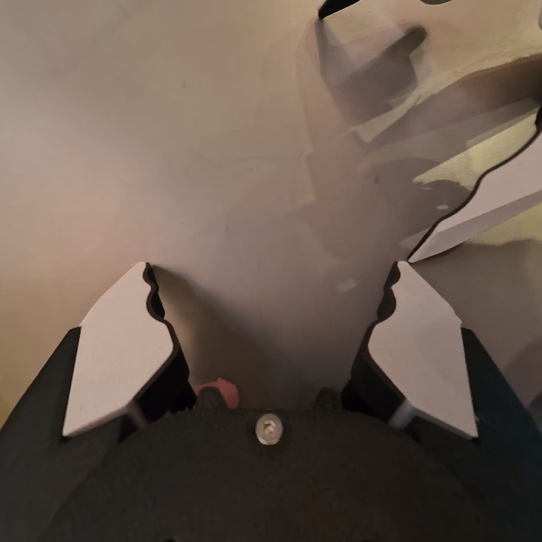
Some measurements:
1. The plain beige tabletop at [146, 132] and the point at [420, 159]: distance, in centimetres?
16.9 centimetres
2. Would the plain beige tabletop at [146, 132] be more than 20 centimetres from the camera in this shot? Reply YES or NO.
NO
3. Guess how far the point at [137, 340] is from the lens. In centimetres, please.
7.3 centimetres
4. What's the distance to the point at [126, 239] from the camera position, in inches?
5.4 inches
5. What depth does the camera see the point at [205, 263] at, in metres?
0.135 metres
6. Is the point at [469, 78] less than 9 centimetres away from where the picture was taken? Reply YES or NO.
NO
